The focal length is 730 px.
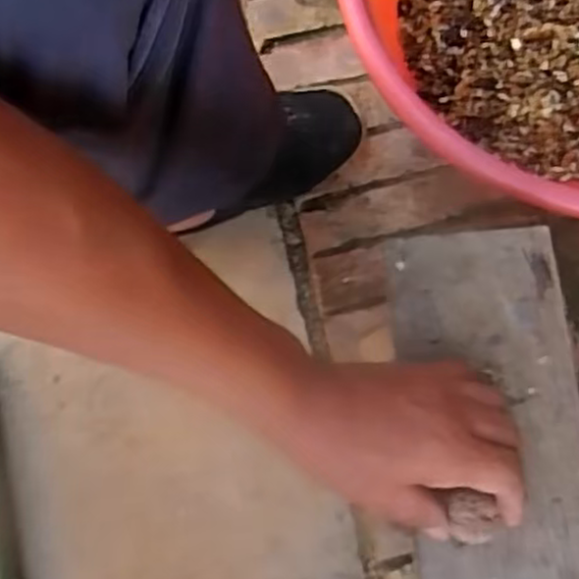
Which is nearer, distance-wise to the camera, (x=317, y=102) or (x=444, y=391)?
(x=444, y=391)

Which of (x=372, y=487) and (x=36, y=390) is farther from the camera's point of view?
(x=36, y=390)

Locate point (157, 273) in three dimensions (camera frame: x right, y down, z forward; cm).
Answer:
(-5.8, -0.8, 33.5)

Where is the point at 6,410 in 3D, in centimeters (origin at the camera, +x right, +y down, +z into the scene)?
(-26.8, 11.4, 75.2)

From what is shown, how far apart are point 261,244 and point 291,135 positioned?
12.4cm

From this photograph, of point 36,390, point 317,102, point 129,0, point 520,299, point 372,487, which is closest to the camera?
point 129,0

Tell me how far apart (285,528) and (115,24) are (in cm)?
52.2

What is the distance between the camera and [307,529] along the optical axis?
704 millimetres

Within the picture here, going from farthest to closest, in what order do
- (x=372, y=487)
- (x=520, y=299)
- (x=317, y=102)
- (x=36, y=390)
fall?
(x=36, y=390) → (x=317, y=102) → (x=520, y=299) → (x=372, y=487)

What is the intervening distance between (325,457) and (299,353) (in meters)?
0.057

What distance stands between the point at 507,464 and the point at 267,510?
0.352 m

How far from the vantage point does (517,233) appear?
0.495m

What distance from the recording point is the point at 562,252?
68.4 centimetres

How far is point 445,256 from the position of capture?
1.634 feet

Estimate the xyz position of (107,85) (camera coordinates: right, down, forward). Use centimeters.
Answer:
(-8.2, -9.3, 33.8)

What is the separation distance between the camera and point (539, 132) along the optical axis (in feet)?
2.248

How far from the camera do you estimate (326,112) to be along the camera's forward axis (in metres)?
0.679

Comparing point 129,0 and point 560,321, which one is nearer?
point 129,0

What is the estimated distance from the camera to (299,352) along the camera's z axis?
41.4 centimetres

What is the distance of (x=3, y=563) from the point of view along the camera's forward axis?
2.392 feet

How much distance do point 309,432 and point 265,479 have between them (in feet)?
1.122

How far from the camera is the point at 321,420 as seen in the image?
1.300 ft
